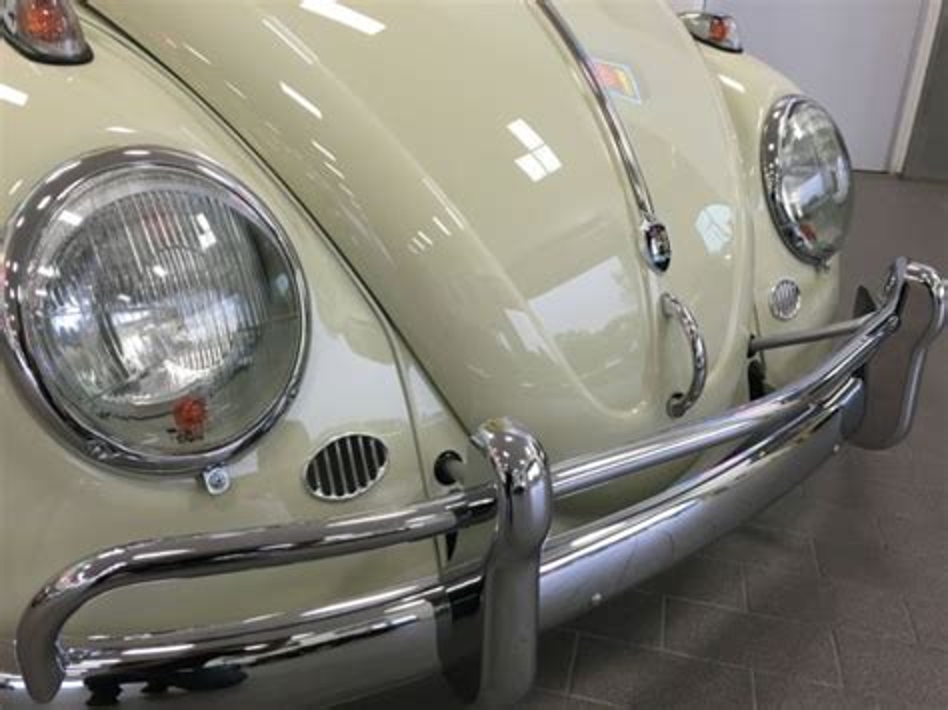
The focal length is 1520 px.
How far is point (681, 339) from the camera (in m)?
1.48
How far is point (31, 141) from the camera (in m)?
1.24
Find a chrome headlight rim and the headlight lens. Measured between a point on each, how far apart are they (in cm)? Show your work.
Chrome headlight rim: pixel (777, 177), depth ≈ 166.9 cm
Headlight lens: pixel (807, 179), depth ≈ 167.8 cm
Offset in the image plane ≈ 3.5 cm
Depth offset = 167.8 − 166.9 = 0.9 cm
Straight-line distance = √(offset in the image plane² + depth offset²) = √(3.5² + 0.9²) = 3.6 cm
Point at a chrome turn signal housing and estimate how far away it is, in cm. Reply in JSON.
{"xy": [715, 31], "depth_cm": 191.6}
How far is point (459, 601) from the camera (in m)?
1.25
